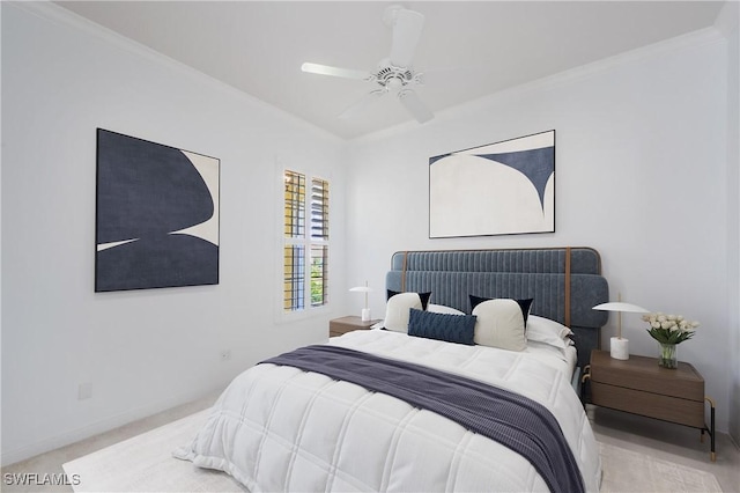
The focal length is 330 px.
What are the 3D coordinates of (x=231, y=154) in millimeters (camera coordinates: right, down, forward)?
(-1387, -923, 3326)

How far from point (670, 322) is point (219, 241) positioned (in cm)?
366

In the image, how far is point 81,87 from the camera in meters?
2.34

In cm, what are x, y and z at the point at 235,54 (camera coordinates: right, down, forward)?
(-110, -157, 272)

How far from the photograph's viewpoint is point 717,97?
2445 mm

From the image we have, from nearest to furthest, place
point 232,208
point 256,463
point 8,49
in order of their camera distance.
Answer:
point 256,463 → point 8,49 → point 232,208

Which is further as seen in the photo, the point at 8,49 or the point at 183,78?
the point at 183,78

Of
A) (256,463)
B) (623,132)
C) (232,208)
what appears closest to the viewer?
(256,463)

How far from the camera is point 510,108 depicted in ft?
10.9

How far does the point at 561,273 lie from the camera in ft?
9.57

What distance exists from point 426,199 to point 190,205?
8.07 ft

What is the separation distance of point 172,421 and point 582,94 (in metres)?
4.37

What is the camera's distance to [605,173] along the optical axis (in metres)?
2.84

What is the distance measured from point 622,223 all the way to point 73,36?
4379mm

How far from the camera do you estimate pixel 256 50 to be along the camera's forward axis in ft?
8.69

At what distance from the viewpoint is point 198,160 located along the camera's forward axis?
302cm

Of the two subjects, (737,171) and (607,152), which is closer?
(737,171)

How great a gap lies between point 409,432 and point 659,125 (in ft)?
9.91

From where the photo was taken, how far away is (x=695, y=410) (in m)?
2.08

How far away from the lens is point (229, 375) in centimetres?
329

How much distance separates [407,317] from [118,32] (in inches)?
125

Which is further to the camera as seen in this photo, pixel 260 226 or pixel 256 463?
pixel 260 226

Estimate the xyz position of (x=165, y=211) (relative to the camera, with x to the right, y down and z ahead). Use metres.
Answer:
(-1.71, -0.29, 2.77)
